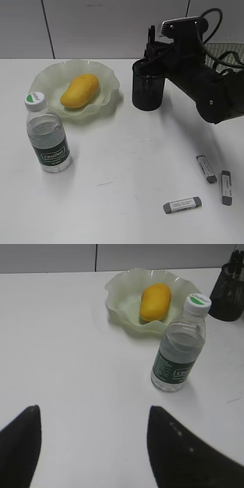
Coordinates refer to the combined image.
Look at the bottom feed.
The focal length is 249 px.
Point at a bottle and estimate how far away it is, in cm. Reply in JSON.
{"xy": [179, 351], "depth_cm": 35.8}
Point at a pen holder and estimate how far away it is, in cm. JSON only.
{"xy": [230, 286], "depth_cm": 51.9}
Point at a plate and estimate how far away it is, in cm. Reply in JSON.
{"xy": [121, 290], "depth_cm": 59.1}
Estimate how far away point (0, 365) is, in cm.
45.9
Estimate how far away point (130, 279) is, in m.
0.604
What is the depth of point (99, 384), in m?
0.435
